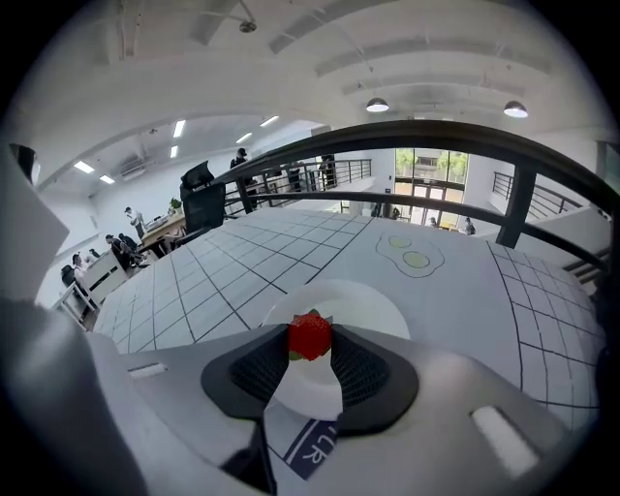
lens-to-plate at [373, 305] distance (meters) = 0.151
